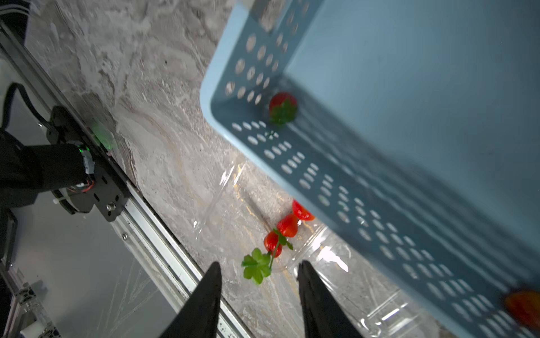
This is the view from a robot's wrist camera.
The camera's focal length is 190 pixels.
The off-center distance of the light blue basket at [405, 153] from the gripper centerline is 4.7 inches to the right.
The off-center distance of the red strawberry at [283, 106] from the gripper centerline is 0.7 inches to the right.
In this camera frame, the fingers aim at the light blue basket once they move up.
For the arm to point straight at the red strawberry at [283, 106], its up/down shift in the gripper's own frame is 2.3 inches up.
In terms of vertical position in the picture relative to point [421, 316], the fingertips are further up.
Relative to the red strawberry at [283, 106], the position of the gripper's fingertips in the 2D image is lower.
